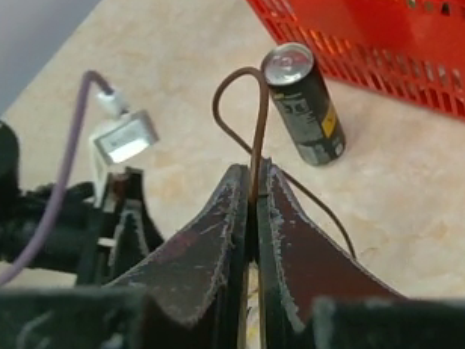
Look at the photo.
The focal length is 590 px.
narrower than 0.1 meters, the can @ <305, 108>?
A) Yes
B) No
A)

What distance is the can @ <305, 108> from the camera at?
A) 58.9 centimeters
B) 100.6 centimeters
A)

